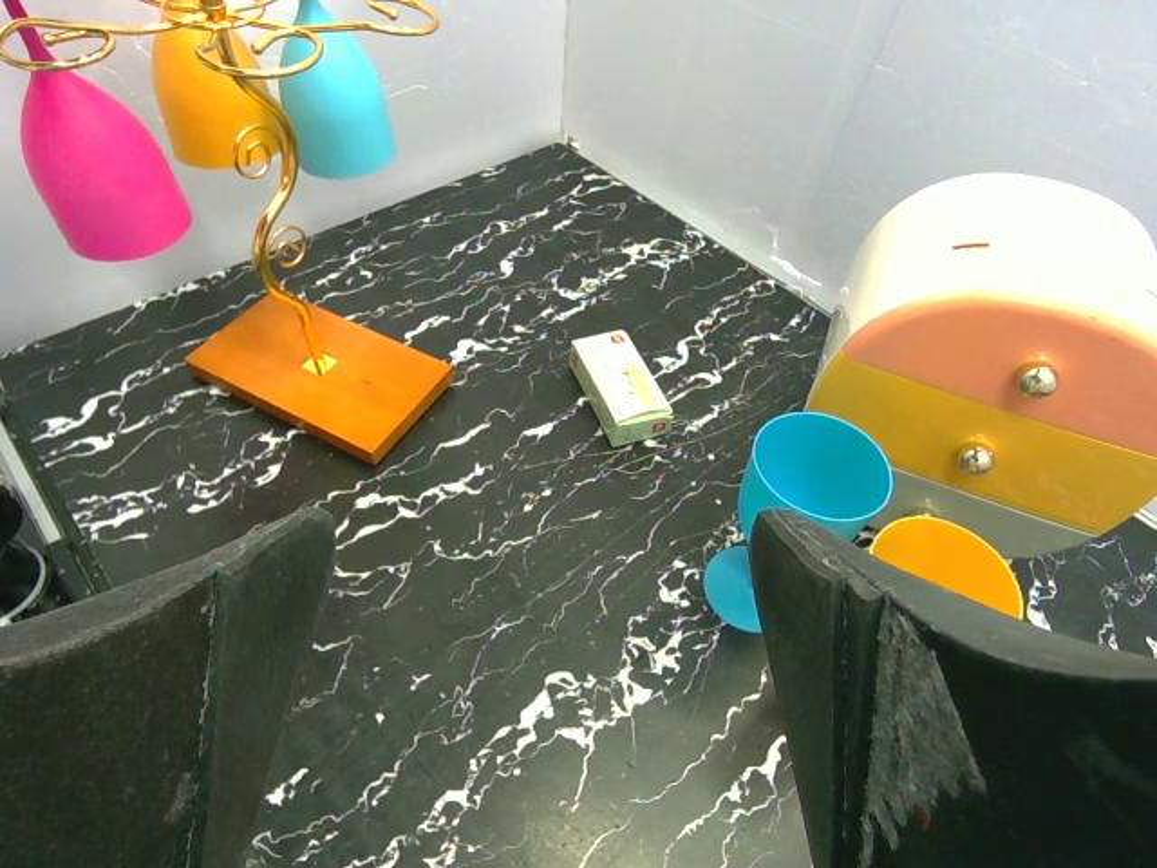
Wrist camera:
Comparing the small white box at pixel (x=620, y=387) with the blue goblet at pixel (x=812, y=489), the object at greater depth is the small white box.
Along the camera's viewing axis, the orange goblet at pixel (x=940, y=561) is 42 cm out.
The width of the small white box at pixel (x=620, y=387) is 6 cm.
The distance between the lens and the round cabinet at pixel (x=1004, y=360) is 43 cm.
